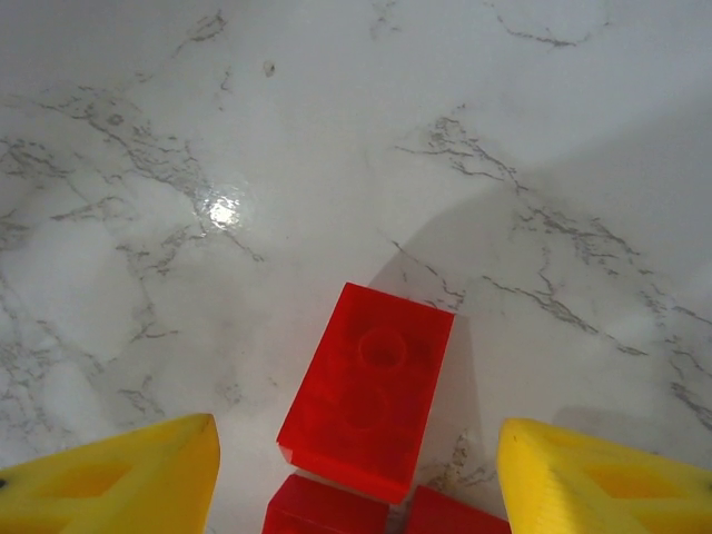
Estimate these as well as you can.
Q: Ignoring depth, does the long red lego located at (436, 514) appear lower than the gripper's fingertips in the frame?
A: Yes.
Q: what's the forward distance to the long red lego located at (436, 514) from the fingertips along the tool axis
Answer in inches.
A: 0.3 in.
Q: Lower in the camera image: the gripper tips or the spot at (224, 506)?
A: The spot at (224, 506).
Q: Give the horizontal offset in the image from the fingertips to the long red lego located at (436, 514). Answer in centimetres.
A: Right: 2.1 cm.
